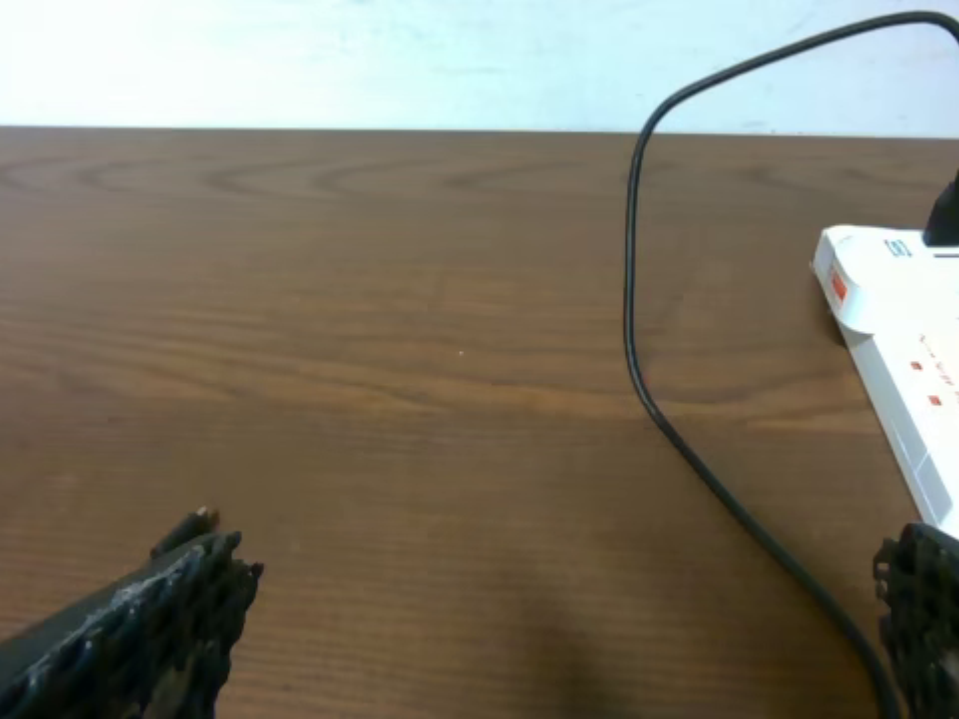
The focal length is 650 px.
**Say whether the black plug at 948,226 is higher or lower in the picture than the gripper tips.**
higher

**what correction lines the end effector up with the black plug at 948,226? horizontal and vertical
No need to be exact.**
right by 18 cm; up by 0 cm

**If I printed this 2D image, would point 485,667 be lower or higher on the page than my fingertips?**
lower

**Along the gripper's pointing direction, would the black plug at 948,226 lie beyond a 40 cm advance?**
no

